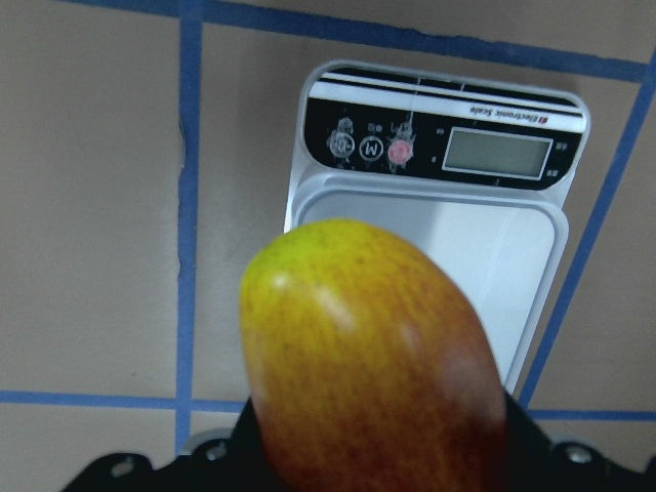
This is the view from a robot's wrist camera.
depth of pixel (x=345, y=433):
113 millimetres.
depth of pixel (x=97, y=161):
250 millimetres.
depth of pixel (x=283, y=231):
283 millimetres.
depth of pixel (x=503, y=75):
255 millimetres.
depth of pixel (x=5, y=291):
279 millimetres.
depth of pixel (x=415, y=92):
236 millimetres.
